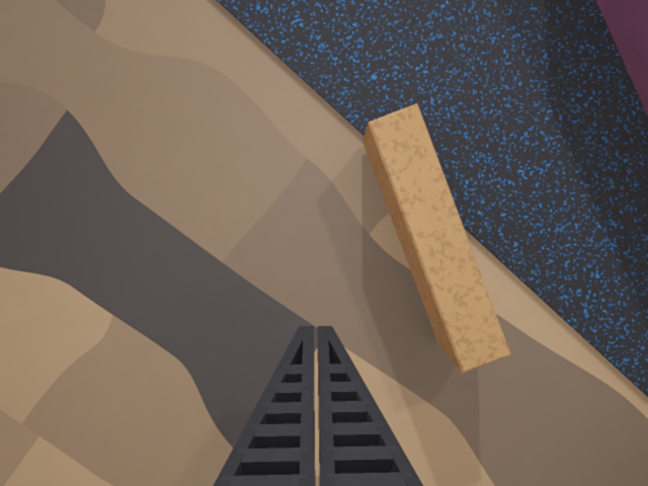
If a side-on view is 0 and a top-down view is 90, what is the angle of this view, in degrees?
about 87°
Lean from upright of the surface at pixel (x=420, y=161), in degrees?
about 90°
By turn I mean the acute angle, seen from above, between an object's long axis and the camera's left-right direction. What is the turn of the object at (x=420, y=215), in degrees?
about 69°
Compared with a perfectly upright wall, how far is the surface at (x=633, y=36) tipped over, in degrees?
about 0°
